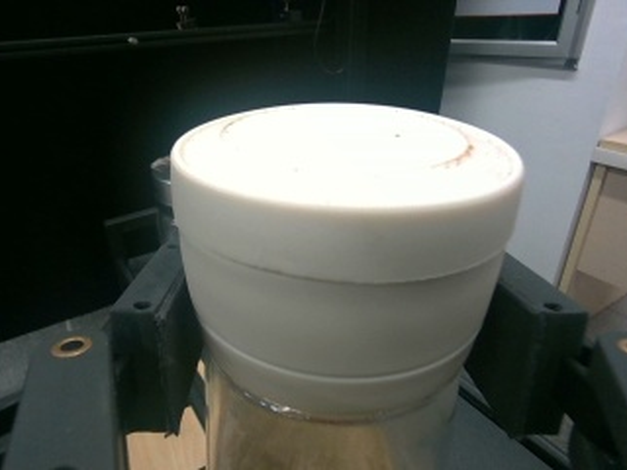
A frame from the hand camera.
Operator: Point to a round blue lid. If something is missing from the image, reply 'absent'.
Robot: absent
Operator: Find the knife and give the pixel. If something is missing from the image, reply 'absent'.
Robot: absent
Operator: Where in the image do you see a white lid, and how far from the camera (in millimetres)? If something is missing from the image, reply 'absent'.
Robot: x=347, y=185, 59 mm
